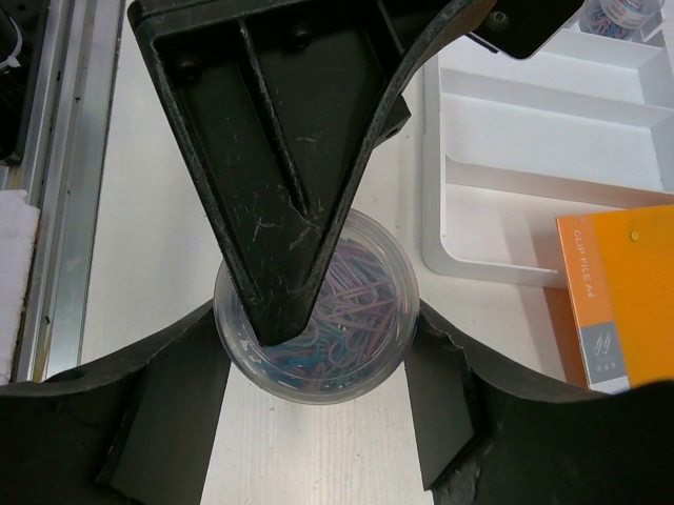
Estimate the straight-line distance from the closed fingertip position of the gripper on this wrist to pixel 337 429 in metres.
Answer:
0.191

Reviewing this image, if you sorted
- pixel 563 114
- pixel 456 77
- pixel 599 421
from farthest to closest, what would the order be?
pixel 563 114 → pixel 456 77 → pixel 599 421

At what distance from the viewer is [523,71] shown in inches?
17.34

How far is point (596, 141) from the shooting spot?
42.7 centimetres

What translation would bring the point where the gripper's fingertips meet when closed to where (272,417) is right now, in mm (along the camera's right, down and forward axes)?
(-41, 99, 151)

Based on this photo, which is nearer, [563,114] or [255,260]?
[255,260]

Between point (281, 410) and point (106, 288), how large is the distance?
0.159 metres

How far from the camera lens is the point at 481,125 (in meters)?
0.408

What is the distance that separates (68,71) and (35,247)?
16.6 cm

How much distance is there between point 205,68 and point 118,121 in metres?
0.295

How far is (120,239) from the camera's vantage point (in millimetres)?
319

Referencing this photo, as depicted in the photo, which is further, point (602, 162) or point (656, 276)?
point (602, 162)

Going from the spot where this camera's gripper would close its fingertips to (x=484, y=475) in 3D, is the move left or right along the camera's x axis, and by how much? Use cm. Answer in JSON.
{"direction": "right", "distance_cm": 3.2}

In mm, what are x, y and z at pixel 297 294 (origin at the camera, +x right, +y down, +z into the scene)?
(-11, 9, 109)

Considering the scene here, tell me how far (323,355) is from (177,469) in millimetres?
45

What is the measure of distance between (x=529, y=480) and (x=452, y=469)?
1.26 inches

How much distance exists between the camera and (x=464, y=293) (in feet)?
1.166

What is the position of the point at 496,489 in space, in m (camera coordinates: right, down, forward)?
(0.028, 0.040, 0.071)

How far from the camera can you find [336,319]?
0.380 feet

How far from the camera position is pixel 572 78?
44.9 centimetres

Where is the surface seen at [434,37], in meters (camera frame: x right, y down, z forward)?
(0.027, -0.061, 0.112)

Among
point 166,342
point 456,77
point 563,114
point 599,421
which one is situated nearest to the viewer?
point 599,421

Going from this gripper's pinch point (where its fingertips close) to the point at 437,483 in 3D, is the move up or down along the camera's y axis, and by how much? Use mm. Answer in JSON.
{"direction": "down", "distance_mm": 40}

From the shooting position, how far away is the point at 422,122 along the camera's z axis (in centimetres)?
40.0

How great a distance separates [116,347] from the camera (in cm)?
29.6

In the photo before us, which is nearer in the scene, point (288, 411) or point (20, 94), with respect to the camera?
point (288, 411)

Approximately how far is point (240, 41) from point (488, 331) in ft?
1.025
